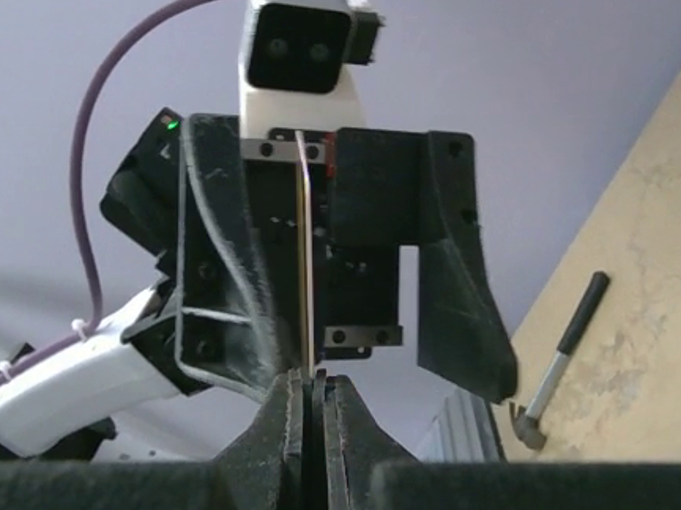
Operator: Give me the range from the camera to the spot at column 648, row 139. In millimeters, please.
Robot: about 667 mm
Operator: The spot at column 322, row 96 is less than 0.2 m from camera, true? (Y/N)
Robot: N
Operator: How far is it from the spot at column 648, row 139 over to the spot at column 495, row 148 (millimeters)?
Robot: about 149 mm
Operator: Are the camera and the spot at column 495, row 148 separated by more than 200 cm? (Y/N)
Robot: N
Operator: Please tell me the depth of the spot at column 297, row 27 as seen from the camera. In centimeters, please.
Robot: about 27.9 cm
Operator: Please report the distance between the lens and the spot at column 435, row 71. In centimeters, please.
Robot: about 70.6 cm
